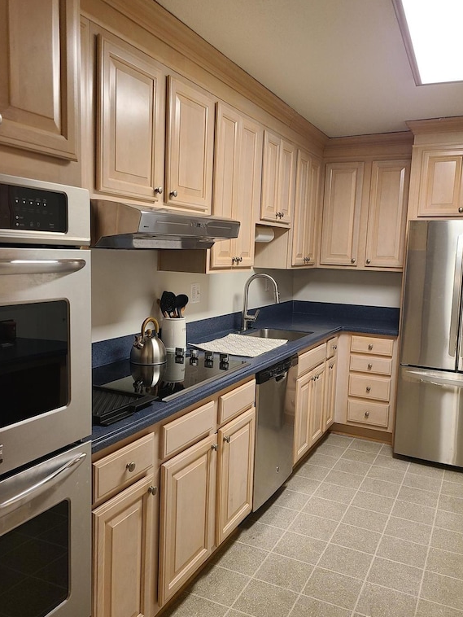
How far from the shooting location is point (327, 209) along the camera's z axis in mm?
4334

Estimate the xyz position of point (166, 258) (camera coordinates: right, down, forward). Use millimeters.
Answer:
(-345, -265, 2704)

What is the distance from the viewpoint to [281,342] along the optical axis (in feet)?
10.6

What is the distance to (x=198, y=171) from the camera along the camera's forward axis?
2457mm

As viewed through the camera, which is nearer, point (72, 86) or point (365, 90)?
point (72, 86)

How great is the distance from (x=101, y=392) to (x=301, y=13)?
171cm

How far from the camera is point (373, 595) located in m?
2.26

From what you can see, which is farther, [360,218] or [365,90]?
[360,218]

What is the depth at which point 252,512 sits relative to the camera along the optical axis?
2791 mm

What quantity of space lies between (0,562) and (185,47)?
2.08 meters

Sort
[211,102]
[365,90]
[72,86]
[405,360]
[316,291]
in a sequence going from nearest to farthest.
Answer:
[72,86], [211,102], [365,90], [405,360], [316,291]

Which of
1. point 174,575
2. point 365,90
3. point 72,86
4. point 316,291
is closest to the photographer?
point 72,86

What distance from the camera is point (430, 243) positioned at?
11.6 ft

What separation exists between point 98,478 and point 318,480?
85.8 inches

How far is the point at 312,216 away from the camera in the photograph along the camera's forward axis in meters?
4.14

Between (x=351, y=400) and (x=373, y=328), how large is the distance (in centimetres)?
60

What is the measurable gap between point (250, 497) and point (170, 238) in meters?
1.43

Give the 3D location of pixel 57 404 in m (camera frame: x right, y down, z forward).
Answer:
(-0.44, 0.24, 1.29)

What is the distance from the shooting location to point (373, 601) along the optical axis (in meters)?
2.23

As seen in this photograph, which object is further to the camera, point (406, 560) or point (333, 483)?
point (333, 483)

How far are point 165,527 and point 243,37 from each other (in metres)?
2.11

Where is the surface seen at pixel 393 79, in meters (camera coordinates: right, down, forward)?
(0.87, -1.24, 2.78)

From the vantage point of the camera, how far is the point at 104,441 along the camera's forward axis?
4.99ft
